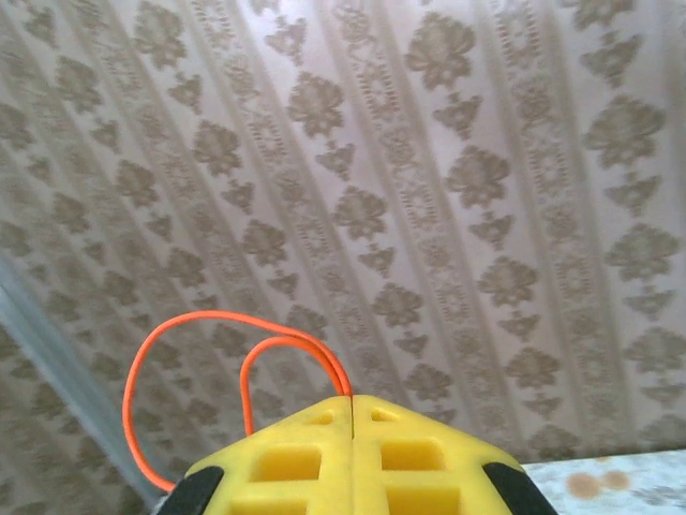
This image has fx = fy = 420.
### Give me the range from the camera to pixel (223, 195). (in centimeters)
54.4 centimeters

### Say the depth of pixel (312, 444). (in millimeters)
70 millimeters

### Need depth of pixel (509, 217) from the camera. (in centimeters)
46.8 centimeters

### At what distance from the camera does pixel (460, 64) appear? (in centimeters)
41.3 centimeters

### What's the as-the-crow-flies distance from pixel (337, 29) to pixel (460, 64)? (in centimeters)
13.0 centimeters

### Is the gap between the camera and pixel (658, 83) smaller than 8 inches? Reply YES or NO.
NO

